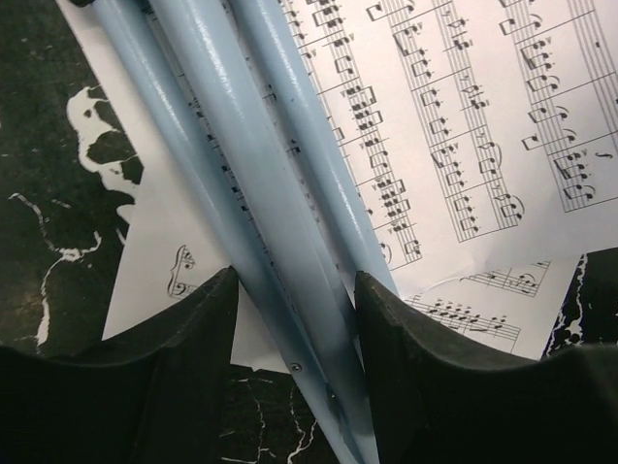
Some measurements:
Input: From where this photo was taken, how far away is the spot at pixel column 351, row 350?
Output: That's 13.9 cm.
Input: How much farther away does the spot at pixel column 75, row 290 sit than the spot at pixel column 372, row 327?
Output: Looks like 3.5 cm.
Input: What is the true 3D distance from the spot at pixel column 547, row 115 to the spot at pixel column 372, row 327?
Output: Best guess: 13.1 cm.
